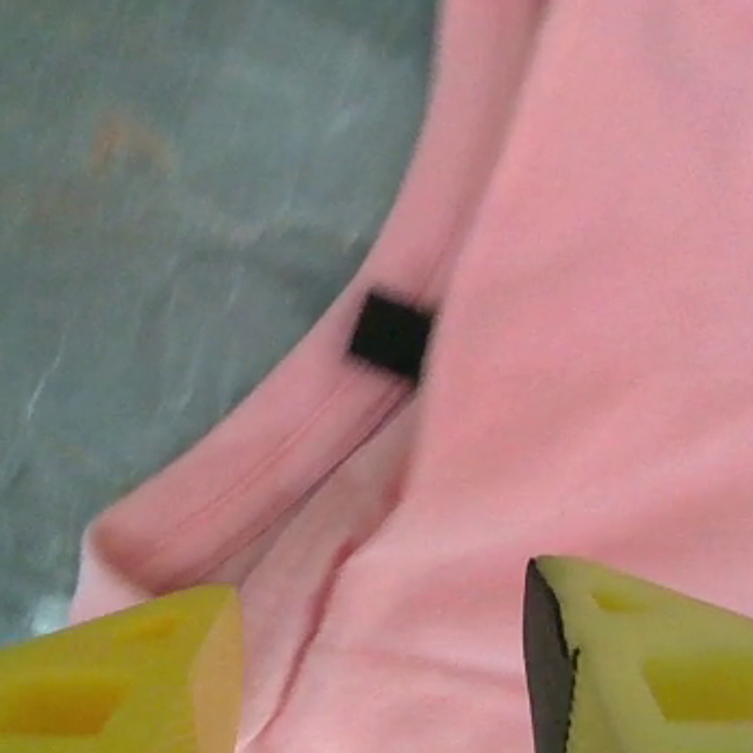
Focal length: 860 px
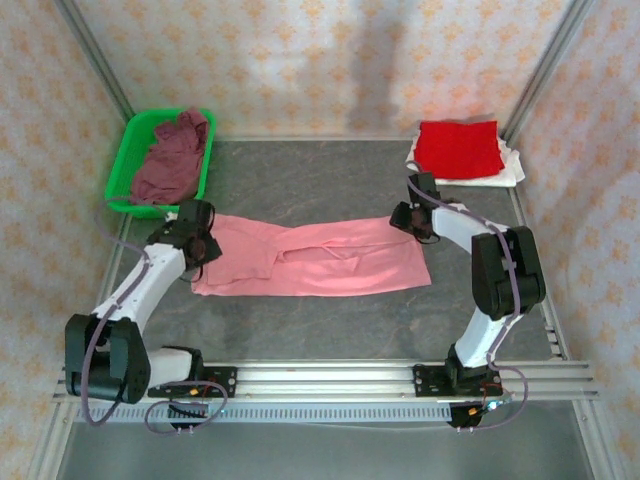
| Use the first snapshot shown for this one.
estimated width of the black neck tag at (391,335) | 16 mm |
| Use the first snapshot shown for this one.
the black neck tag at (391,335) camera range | 173 mm |
